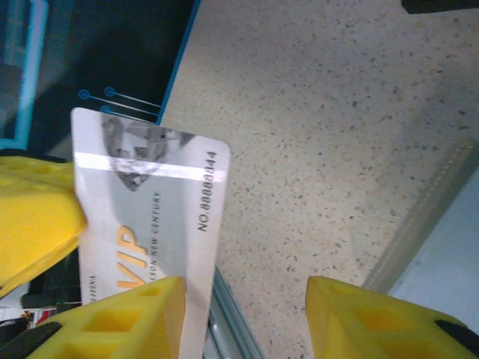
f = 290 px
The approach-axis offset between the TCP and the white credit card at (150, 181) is 0.4 inches.
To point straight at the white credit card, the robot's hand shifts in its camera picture up.
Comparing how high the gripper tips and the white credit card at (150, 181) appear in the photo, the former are lower.
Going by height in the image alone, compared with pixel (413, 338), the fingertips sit higher.
